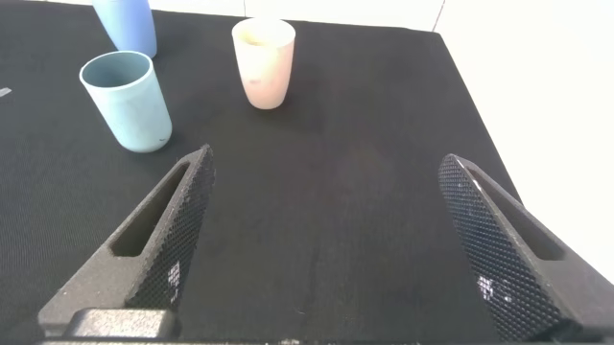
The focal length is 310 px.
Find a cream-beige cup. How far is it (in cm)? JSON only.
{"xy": [263, 62], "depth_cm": 38.4}
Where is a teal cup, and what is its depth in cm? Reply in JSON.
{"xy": [127, 101], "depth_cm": 31.9}
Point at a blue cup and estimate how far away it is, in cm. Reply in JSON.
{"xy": [126, 23], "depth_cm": 45.1}
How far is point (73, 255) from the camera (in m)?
0.296
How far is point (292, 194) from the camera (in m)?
0.357
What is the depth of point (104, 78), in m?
0.347
